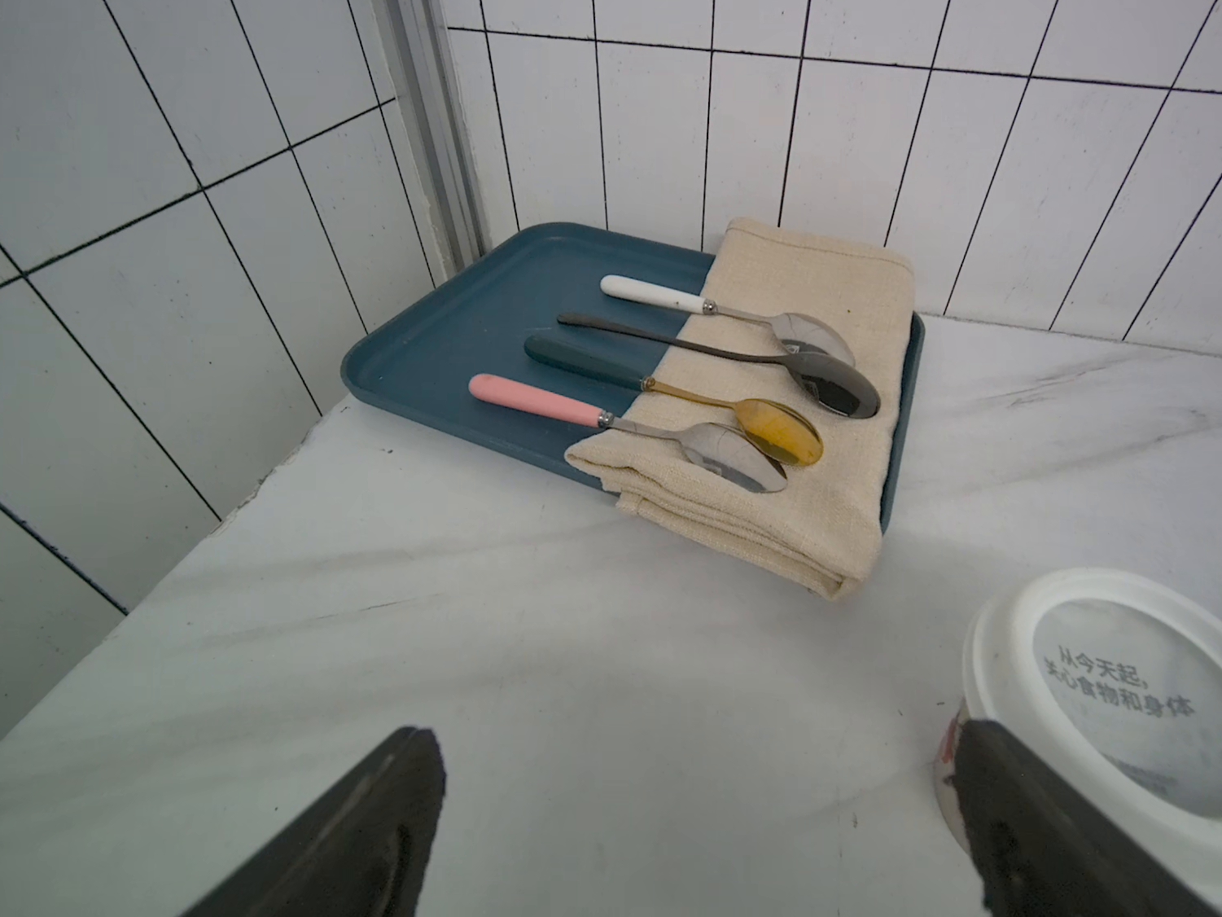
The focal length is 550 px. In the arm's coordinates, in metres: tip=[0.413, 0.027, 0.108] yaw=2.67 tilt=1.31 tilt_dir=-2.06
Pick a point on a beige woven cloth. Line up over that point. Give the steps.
Beige woven cloth: pixel (809, 531)
Spot straight below the gripper: (662, 883)
Error right in the image ≈ 0.054 m
Error up in the image ≈ 0.097 m
Image right, in the arm's axes = (cos(yaw), sin(yaw)) = (cos(2.67), sin(2.67)) = (-0.891, 0.454)
Image up, in the arm's axes = (-sin(yaw), cos(yaw)) = (-0.454, -0.891)
Move = error right × image right + error up × image up = 0.054 × (-0.891, 0.454) + 0.097 × (-0.454, -0.891) = (-0.092, -0.062) m
New position = tip + move = (0.413, 0.027) + (-0.092, -0.062) = (0.321, -0.035) m
Length of the move = √((-0.092)² + (-0.062)²) = 0.111 m
Lined up before the move (within 0.02 m)? 0.111 ≥ 0.02, so no
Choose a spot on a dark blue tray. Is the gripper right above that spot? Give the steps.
Dark blue tray: pixel (456, 338)
Spot straight below the gripper: (662, 883)
Error right in the image ≈ -0.136 m
Error up in the image ≈ 0.258 m
Image right, in the arm's axes = (cos(yaw), sin(yaw)) = (cos(2.67), sin(2.67)) = (-0.891, 0.454)
Image up, in the arm's axes = (-sin(yaw), cos(yaw)) = (-0.454, -0.891)
Move = error right × image right + error up × image up = -0.136 × (-0.891, 0.454) + 0.258 × (-0.454, -0.891) = (0.004, -0.292) m
New position = tip + move = (0.413, 0.027) + (0.004, -0.292) = (0.417, -0.265) m
Length of the move = √(0.004² + (-0.292)²) = 0.292 m
Lined up (within 0.02 m)? 0.292 ≥ 0.02, so no
